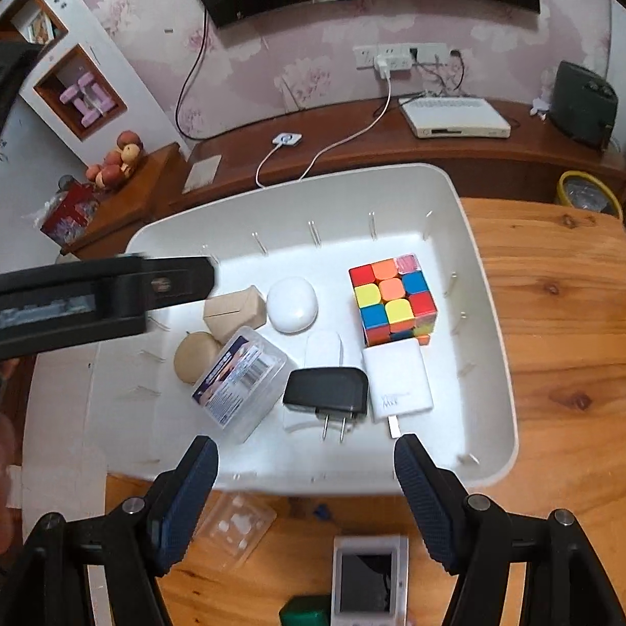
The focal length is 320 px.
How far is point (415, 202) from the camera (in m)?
0.247
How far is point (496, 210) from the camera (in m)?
0.274
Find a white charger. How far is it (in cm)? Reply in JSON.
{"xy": [397, 380], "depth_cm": 21.9}
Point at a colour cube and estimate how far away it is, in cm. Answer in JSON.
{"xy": [392, 303], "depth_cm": 21.2}
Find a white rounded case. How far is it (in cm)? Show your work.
Position in the image: (293, 305)
Edges: (267, 311), (317, 300)
Span in pixels = √((317 − 267)² + (311 − 300)²) = 51 px
Real span ≈ 4.6 cm
Depth = focal length × real span ÷ span in pixels = 320 × 4.6 ÷ 51 = 28.9 cm
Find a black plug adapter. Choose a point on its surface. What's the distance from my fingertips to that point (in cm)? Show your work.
Where the fingertips would meet: pixel (309, 444), depth ≈ 12.9 cm
Black plug adapter: pixel (326, 393), depth ≈ 21.3 cm
Ahead = object depth − fingertip depth = 21.3 − 12.9 = 8.4 cm
Right of the fingertips ≈ 1.2 cm
Down from the fingertips ≈ -1.2 cm
Total distance = √(ahead² + right² + down²) = √(8.4² + 1.2² + (-1.2)²) = 8.6 cm
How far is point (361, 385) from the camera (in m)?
0.211
